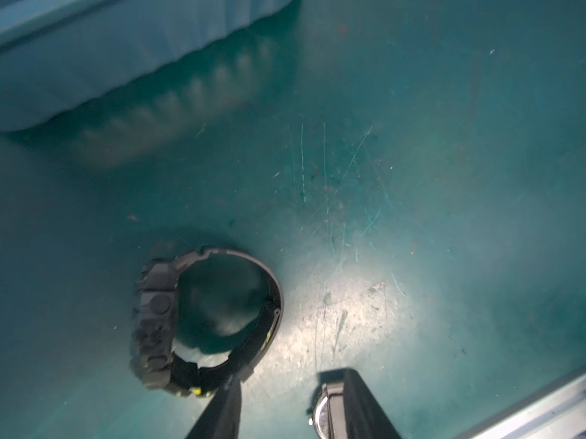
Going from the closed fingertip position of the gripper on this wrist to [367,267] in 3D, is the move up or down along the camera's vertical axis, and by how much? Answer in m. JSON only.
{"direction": "up", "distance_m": 0.023}

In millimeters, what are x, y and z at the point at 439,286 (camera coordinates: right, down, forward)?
(106, 46, 177)

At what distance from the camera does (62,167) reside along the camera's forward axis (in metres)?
0.139

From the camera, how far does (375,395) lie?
0.168 metres

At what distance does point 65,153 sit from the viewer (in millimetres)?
140

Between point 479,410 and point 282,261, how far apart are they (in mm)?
187

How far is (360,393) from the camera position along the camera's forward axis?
76 millimetres

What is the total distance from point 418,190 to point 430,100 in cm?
6.0

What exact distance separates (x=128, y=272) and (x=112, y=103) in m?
0.092

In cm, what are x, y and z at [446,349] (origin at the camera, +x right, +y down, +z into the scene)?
(11.3, 9.0, 17.7)

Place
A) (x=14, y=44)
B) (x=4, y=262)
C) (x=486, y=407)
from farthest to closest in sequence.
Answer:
1. (x=486, y=407)
2. (x=4, y=262)
3. (x=14, y=44)

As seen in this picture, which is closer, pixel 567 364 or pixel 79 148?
pixel 79 148

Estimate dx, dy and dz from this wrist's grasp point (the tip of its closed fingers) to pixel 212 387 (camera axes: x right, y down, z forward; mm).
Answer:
(-41, 27, 31)

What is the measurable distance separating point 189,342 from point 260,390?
5.5 centimetres

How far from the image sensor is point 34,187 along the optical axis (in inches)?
5.39

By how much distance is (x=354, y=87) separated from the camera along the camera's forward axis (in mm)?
168

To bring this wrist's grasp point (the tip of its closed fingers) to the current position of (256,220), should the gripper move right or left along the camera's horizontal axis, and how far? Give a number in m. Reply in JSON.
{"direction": "left", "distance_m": 0.022}

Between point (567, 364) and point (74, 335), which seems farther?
point (567, 364)

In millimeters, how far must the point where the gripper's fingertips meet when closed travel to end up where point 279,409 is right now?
90

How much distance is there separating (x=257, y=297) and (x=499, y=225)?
18.6 centimetres

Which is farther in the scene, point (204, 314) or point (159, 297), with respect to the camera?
point (204, 314)

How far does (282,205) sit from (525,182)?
187 mm

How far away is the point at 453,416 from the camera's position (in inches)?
6.98

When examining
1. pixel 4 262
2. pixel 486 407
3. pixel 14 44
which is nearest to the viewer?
pixel 14 44

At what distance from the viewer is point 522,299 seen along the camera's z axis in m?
0.188

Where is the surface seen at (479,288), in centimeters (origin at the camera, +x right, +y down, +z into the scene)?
(13.9, 4.9, 18.2)

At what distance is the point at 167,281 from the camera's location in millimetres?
112
